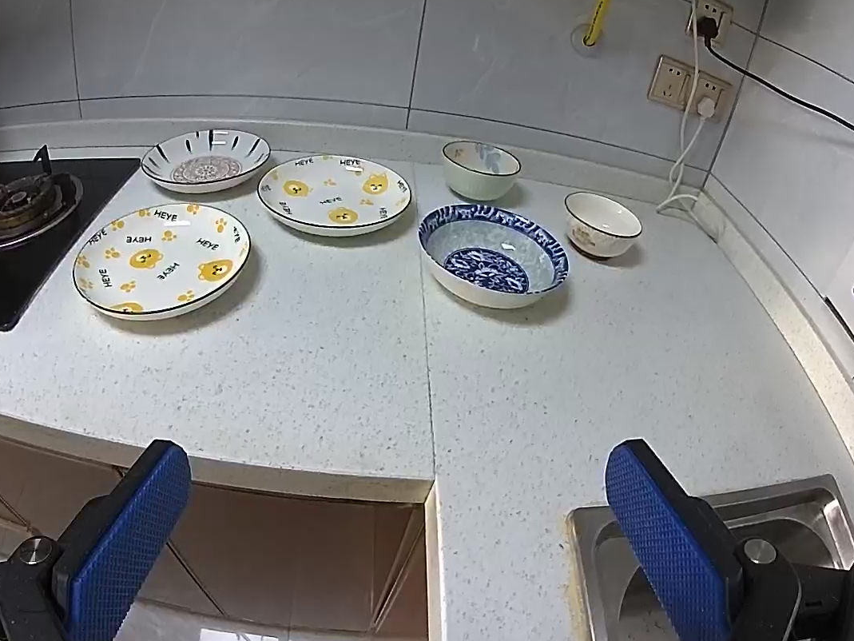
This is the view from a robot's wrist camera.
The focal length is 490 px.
Should the camera swing right or left to bring the sink at <624, 618> toward the centre of the view?
=> Right.
Hooking the sink at <624, 618> and towing it rightward across the picture would take it which way, toward the centre or away from the centre?
=> Away from the centre.
